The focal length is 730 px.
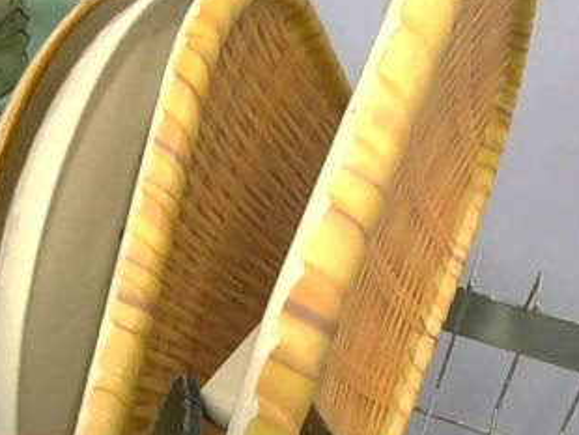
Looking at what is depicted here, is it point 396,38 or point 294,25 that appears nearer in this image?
point 396,38

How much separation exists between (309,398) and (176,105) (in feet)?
0.29

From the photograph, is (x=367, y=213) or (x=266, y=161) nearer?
(x=367, y=213)

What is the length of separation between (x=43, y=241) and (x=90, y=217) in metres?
0.01

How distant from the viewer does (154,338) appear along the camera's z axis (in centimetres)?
15.9

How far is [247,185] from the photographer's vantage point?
0.23 meters

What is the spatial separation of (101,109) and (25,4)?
9.4 cm

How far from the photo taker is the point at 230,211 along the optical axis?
21.4 cm

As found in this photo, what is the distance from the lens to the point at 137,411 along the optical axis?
152 millimetres

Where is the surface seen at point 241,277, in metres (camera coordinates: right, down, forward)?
(-0.015, 0.019, 0.231)

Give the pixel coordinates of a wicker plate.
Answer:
[419,172]

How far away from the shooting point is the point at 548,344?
0.35 m

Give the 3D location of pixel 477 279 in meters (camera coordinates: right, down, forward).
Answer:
(0.152, 0.051, 0.595)

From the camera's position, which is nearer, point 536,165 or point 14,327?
point 14,327

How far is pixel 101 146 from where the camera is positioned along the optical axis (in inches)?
6.44

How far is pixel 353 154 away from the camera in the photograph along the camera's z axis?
0.10 metres

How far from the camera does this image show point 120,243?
0.16 metres

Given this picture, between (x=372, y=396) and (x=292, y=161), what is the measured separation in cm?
8.4
